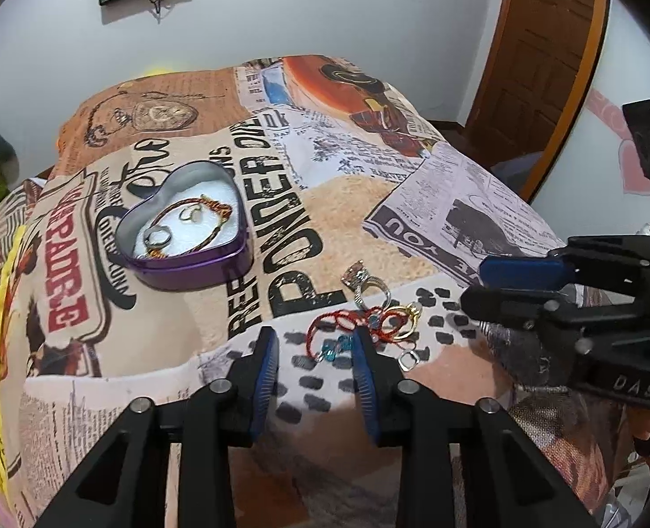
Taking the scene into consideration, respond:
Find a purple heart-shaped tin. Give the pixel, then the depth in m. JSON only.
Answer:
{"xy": [183, 235], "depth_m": 0.168}

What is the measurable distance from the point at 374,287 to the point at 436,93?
6.719 ft

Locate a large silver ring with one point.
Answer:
(367, 282)

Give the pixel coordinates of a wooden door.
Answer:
(538, 68)

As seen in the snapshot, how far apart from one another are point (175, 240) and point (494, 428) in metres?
0.195

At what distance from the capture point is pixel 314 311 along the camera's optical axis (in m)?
0.141

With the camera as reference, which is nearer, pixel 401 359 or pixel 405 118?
pixel 401 359

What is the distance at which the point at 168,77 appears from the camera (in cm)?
46.7

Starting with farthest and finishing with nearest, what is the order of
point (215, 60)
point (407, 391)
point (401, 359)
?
point (215, 60) → point (401, 359) → point (407, 391)

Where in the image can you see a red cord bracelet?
[338, 324]

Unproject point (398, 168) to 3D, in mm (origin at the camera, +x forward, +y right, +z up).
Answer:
(270, 78, 101)

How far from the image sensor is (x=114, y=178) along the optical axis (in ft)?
0.809

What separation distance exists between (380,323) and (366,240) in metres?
0.058

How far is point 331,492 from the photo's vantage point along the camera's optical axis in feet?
0.266

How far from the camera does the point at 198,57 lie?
2.896ft

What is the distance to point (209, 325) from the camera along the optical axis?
0.154 meters

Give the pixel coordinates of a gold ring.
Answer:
(401, 319)

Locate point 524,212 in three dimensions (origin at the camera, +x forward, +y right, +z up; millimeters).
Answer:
(280, 258, 66)

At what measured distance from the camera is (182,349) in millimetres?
144

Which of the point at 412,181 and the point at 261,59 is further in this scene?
the point at 261,59

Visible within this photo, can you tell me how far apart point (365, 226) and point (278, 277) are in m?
0.070

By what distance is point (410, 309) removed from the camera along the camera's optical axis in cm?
14.7
